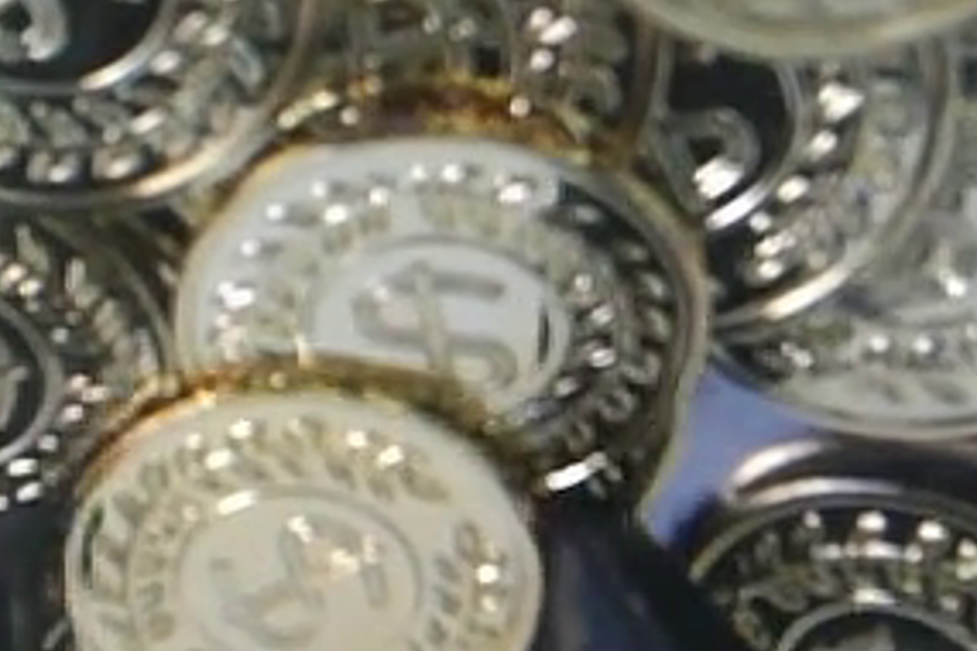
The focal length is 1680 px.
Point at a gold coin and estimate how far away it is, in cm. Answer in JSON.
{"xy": [299, 563], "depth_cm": 11.5}
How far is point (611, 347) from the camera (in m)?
0.108
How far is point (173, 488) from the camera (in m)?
0.113
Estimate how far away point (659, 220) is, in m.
0.104
